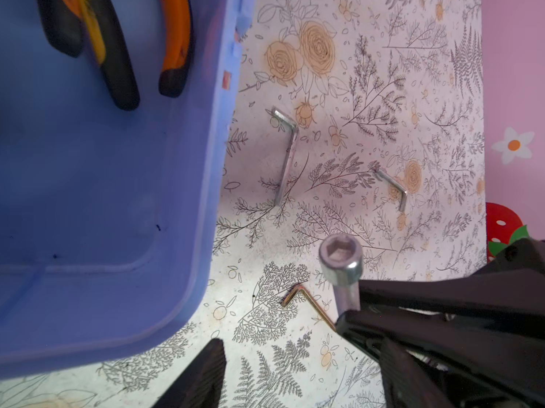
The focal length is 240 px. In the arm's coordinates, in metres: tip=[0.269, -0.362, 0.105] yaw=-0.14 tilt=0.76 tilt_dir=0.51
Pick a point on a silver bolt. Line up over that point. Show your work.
Silver bolt: at (341, 262)
Spot straight below the gripper: (218, 287)
Error right in the picture ≈ 0.003 m
Error up in the picture ≈ 0.036 m
Picture right, in the arm's axes = (cos(yaw), sin(yaw)) = (cos(-0.14), sin(-0.14)) = (0.990, -0.140)
Picture up, in the arm's axes = (-sin(yaw), cos(yaw)) = (0.140, 0.990)
Move = error right × picture right + error up × picture up = 0.003 × (0.990, -0.140) + 0.036 × (0.140, 0.990) = (0.008, 0.035) m
New position = tip + move = (0.269, -0.362) + (0.008, 0.035) = (0.277, -0.327) m
Length of the move = √(0.008² + 0.035²) = 0.036 m
Lined up to begin with (within 0.02 m)? 0.036 ≥ 0.02, so no
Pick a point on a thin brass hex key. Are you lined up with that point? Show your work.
Thin brass hex key: at (317, 307)
Spot straight below the gripper: (218, 287)
Error right in the picture ≈ 0.088 m
Error up in the picture ≈ -0.035 m
Picture right, in the arm's axes = (cos(yaw), sin(yaw)) = (cos(-0.14), sin(-0.14)) = (0.990, -0.140)
Picture up, in the arm's axes = (-sin(yaw), cos(yaw)) = (0.140, 0.990)
Move = error right × picture right + error up × picture up = 0.088 × (0.990, -0.140) + (-0.035) × (0.140, 0.990) = (0.082, -0.047) m
New position = tip + move = (0.269, -0.362) + (0.082, -0.047) = (0.351, -0.409) m
Length of the move = √(0.082² + (-0.047)²) = 0.095 m
Lined up (within 0.02 m)? 0.095 ≥ 0.02, so no
